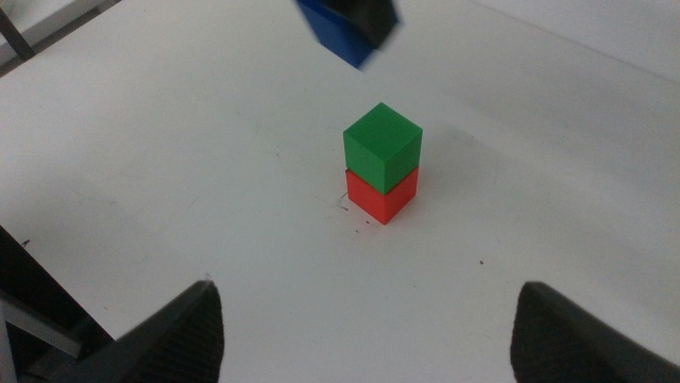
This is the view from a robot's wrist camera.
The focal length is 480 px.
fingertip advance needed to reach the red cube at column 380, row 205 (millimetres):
329
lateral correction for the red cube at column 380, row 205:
right
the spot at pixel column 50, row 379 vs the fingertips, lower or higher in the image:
lower
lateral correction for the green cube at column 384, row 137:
right
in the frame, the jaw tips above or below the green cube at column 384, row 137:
below
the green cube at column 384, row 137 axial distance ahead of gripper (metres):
0.306
